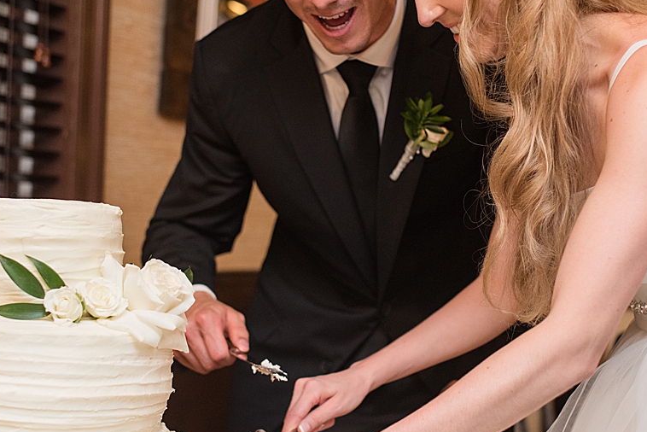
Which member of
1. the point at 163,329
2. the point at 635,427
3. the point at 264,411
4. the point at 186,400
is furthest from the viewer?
the point at 186,400

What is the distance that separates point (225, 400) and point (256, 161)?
106 centimetres

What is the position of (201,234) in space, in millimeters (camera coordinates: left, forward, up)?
(282, 2394, -43)

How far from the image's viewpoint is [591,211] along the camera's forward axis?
4.25ft

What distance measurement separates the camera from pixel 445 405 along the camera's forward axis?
1252 mm

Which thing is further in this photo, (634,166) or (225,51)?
(225,51)

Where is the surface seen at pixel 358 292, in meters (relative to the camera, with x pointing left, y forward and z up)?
(-0.07, 2.22, -0.16)

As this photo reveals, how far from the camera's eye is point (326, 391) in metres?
1.70

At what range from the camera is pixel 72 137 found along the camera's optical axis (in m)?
2.62

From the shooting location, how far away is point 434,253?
7.33ft

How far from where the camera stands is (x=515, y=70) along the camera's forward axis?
150 centimetres

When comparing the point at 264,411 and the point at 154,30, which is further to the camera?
the point at 154,30

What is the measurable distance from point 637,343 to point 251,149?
98 centimetres

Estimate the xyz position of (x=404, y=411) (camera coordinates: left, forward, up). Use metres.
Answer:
(-0.17, 2.17, -0.41)

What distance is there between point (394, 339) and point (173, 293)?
108cm

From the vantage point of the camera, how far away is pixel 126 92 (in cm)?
287

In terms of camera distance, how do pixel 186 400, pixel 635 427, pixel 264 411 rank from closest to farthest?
pixel 635 427
pixel 264 411
pixel 186 400

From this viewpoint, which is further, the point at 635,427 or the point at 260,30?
the point at 260,30

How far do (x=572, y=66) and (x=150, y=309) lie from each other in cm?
72

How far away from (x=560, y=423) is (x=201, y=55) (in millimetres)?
1163

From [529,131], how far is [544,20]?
0.16 m

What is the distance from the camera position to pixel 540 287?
1.60 m

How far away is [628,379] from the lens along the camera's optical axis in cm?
154
